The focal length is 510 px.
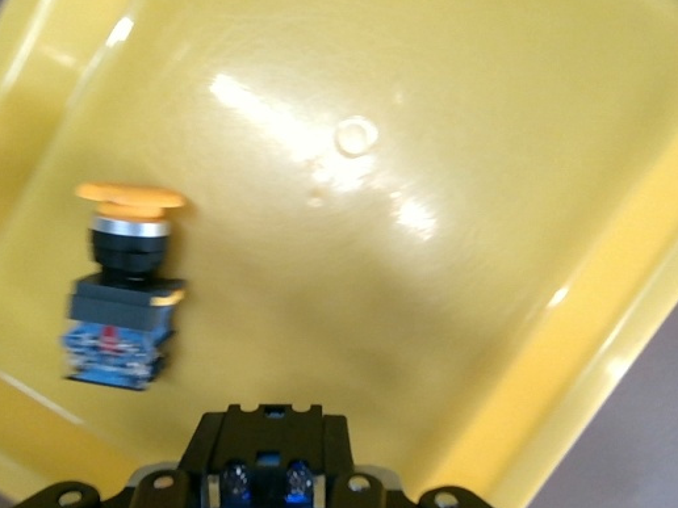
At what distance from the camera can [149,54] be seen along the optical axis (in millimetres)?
205

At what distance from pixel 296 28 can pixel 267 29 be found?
1.2 centimetres

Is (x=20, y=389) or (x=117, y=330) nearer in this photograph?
(x=117, y=330)

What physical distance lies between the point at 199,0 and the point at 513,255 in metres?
0.166

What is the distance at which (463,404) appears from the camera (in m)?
0.220

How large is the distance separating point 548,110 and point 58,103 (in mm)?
199

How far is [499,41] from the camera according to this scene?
8.21 inches

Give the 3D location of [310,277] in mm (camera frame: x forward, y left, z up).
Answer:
(215, 12, -10)

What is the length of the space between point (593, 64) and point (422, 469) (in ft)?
0.600

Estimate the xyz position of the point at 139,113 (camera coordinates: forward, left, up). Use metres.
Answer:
(0.207, 0.083, 0.058)

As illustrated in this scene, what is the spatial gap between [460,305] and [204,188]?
0.118 meters

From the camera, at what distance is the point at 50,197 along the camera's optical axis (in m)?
0.210

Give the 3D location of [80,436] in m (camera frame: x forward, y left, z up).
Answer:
(0.215, 0.114, -0.080)

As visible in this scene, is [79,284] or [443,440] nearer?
[79,284]

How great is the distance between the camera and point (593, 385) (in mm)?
197

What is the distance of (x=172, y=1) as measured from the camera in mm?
203

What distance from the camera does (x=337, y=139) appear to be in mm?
210

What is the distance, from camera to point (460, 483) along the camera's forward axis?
21.4cm

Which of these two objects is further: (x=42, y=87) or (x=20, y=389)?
(x=20, y=389)

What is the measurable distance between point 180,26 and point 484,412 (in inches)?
8.04

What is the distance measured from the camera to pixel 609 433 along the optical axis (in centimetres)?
22.3
